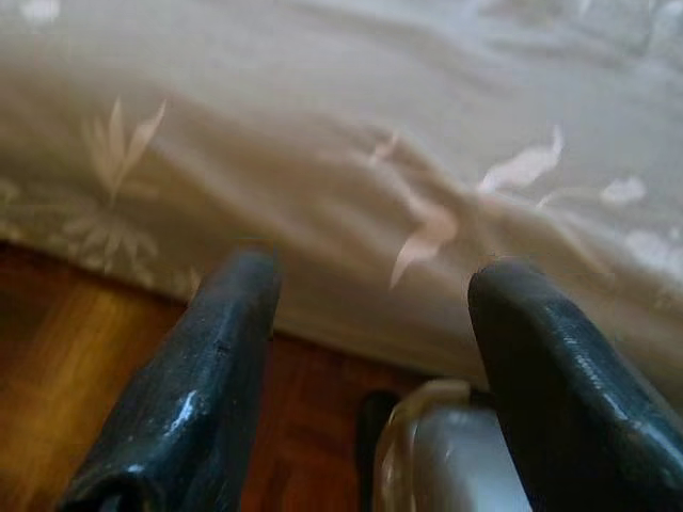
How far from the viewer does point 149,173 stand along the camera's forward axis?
0.257 metres

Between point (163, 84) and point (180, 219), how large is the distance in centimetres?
8.1

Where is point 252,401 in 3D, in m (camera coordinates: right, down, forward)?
(-0.016, 0.026, 0.075)

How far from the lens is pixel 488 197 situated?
0.806 ft

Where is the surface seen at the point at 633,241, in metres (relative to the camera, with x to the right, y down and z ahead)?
(0.167, -0.008, 0.244)

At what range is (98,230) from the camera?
0.326 metres

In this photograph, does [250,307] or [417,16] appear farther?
[417,16]

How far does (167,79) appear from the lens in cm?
25.1

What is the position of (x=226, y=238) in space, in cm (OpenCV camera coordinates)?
(-7.6, -1.1, 27.2)

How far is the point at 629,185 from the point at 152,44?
0.300 meters

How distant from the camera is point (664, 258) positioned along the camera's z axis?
243mm

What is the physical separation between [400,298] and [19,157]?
25.9 centimetres

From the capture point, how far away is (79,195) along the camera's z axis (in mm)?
284

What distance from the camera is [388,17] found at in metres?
0.273

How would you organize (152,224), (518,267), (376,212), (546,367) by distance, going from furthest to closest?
(152,224)
(376,212)
(518,267)
(546,367)

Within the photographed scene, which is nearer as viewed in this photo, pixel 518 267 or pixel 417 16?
pixel 518 267

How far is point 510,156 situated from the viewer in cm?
25.2

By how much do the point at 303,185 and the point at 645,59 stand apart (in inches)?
9.65

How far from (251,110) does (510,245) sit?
0.560 ft

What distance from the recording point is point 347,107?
253 millimetres

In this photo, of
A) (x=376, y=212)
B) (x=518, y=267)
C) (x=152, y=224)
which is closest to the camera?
(x=518, y=267)

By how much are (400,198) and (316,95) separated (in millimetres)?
80

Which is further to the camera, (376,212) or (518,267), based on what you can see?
(376,212)
